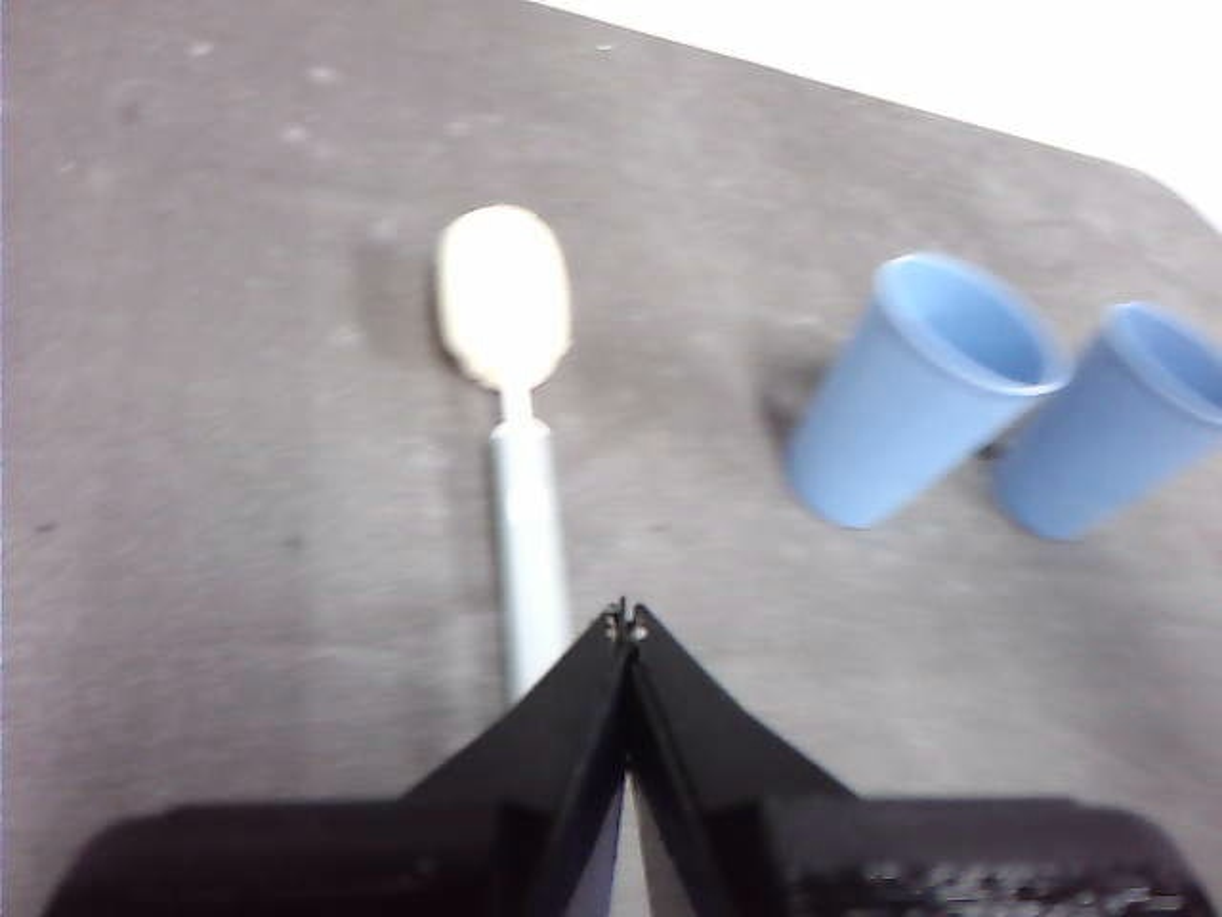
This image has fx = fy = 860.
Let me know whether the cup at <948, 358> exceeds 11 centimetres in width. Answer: No
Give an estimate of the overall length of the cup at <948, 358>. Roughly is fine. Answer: 13 centimetres
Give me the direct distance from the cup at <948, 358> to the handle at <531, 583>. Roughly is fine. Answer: 18 centimetres
